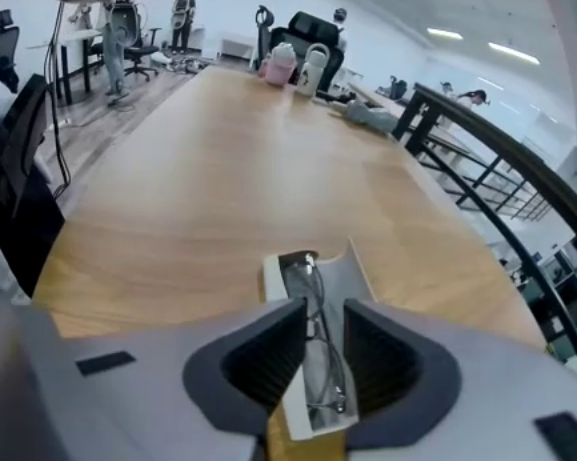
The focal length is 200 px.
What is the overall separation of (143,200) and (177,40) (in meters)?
5.951

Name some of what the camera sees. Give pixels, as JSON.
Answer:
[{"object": "glasses", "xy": [325, 357]}]

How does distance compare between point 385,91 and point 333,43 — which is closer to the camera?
point 333,43

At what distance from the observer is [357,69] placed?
450.1 centimetres

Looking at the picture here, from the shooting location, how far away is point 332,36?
0.934m

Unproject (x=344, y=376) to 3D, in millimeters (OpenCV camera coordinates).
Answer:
(46, 138, 166)

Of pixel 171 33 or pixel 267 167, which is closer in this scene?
pixel 267 167

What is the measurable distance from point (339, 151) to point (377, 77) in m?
6.621

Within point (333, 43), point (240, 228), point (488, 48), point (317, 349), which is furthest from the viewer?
point (488, 48)

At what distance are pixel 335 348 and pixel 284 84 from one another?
900mm

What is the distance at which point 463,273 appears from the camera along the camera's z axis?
0.295m

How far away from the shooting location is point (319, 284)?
0.715 feet

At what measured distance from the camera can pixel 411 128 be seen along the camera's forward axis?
2.806ft

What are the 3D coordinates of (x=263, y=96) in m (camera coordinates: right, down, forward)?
(-0.098, -0.432, 0.571)

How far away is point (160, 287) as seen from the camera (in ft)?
0.594

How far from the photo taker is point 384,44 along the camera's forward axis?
3.914 meters

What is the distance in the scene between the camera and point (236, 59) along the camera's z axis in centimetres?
413.3

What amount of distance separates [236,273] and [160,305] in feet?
0.257
